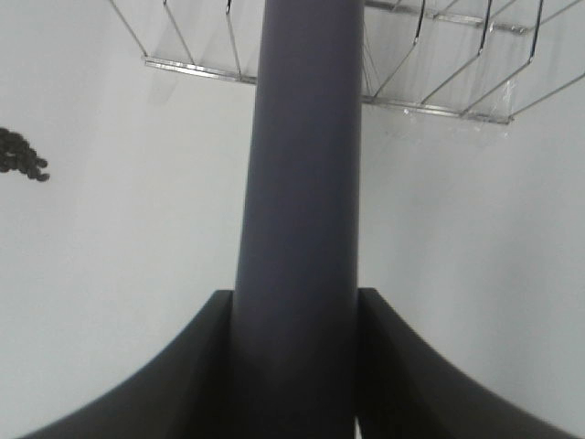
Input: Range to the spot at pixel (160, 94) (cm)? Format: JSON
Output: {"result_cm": 37.1}
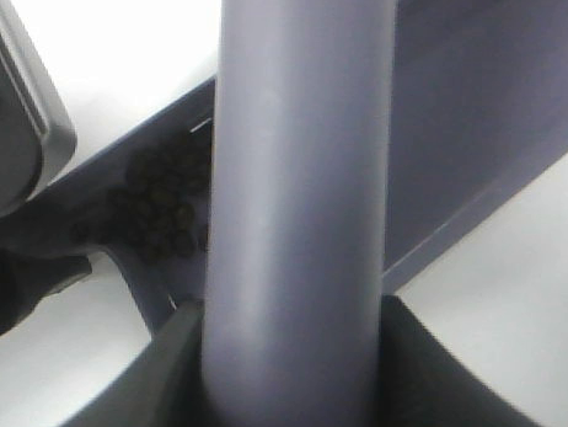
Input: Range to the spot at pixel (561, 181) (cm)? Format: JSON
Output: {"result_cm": 22.0}
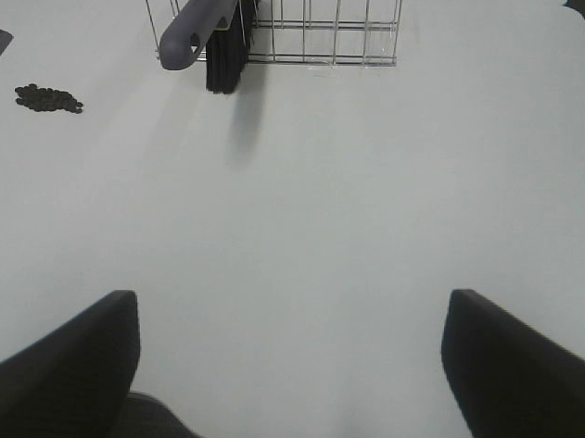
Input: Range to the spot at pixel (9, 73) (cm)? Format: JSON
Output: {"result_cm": 57.5}
